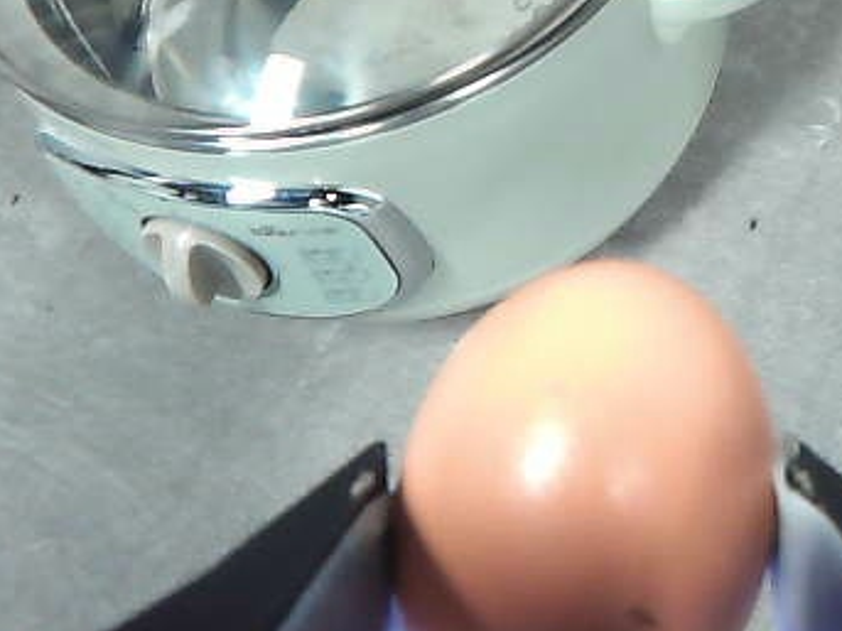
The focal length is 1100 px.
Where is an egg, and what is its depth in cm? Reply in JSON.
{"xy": [583, 504], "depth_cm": 10.5}
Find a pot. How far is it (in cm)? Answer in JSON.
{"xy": [364, 50], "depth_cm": 44.5}
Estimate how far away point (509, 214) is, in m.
0.340
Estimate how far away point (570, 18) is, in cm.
29.8
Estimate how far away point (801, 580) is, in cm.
11.3
